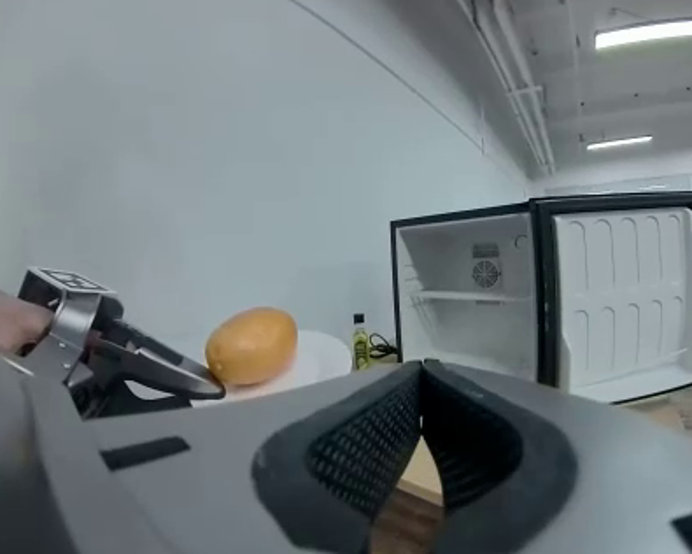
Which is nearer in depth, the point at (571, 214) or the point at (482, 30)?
point at (571, 214)
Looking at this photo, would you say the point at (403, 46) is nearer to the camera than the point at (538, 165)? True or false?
True
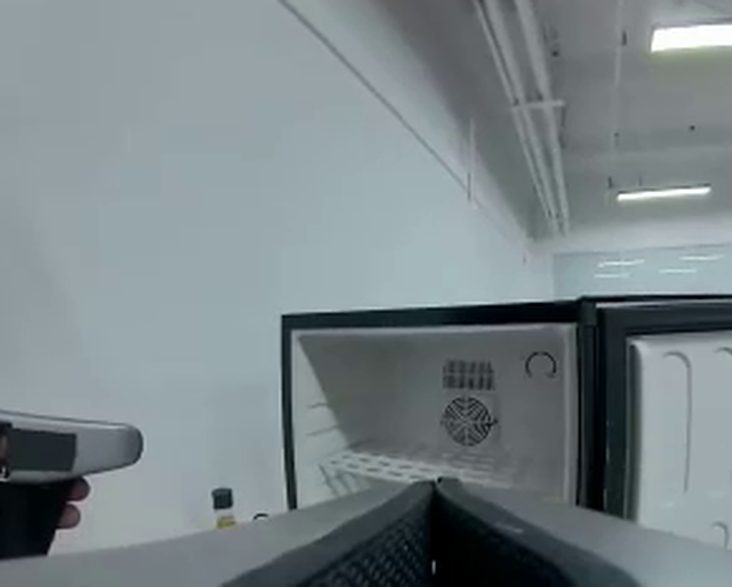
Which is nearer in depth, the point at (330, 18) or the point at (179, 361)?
point at (179, 361)
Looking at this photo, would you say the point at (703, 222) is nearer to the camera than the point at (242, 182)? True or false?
False
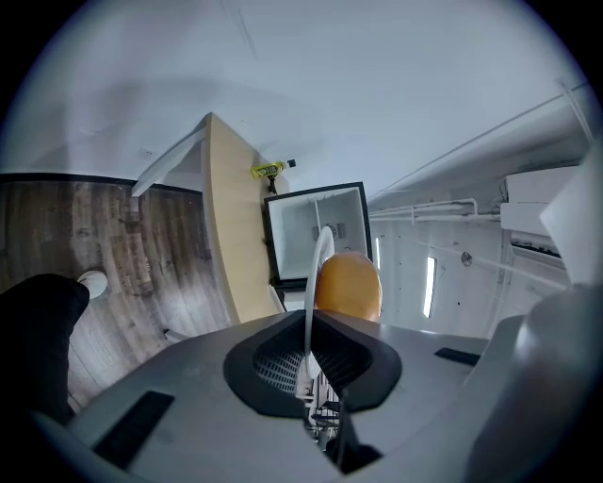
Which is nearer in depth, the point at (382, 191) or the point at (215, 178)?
point at (215, 178)
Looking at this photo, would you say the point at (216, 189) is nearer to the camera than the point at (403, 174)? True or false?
True
